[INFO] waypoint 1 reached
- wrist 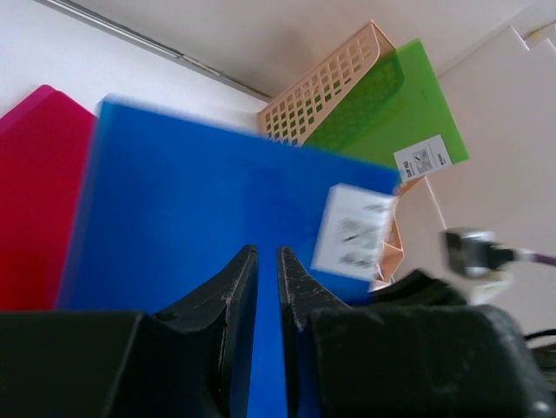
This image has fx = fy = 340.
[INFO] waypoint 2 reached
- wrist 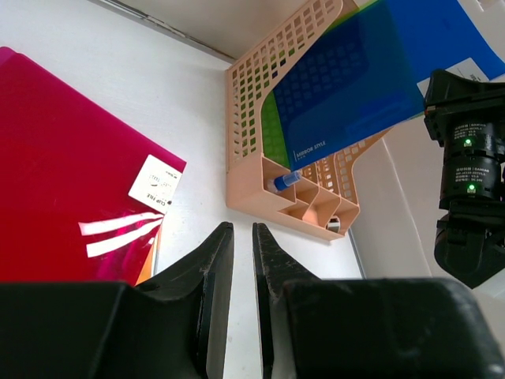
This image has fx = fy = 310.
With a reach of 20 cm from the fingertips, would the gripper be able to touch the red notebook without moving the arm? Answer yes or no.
No.
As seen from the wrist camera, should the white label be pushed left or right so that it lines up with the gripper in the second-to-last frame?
Left.
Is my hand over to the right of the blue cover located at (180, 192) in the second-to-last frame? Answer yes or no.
Yes.
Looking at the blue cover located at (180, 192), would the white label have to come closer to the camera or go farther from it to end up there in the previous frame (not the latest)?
Closer.
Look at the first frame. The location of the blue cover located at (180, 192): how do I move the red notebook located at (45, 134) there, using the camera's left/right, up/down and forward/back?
Right by 18.5 cm, down by 7.1 cm, back by 12.1 cm.
